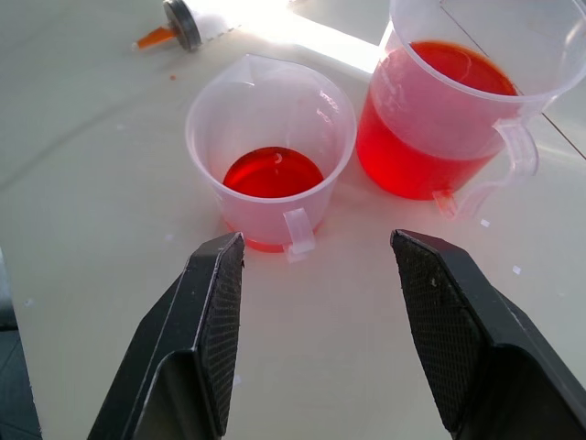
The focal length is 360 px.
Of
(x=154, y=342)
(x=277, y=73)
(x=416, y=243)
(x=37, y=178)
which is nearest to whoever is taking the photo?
(x=154, y=342)

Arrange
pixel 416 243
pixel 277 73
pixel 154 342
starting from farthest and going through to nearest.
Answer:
pixel 277 73 > pixel 416 243 > pixel 154 342

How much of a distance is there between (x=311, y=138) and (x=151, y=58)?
163 mm

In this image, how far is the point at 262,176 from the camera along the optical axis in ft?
0.743

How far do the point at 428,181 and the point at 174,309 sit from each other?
0.633 feet

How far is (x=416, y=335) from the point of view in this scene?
87mm

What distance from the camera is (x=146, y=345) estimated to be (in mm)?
60

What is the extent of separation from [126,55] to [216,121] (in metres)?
0.154

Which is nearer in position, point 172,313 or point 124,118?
point 172,313

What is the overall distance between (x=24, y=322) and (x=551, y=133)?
39.4 centimetres

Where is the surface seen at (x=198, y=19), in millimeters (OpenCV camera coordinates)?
(-69, -150, 267)

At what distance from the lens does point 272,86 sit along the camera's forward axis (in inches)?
7.88

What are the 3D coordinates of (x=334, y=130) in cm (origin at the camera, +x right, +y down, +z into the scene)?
(2.5, -4.9, 19.9)

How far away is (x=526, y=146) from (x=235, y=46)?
0.763 ft

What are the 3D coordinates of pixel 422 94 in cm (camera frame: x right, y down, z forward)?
(6.5, -6.0, 17.4)

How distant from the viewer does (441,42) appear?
22.3 centimetres

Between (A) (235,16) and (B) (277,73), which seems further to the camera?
(A) (235,16)

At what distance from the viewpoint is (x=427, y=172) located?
0.704ft

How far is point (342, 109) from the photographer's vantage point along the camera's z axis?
7.41 inches

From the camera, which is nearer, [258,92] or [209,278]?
[209,278]

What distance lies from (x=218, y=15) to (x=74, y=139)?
5.68 inches

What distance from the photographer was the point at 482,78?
0.711ft

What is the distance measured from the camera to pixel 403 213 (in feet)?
0.792
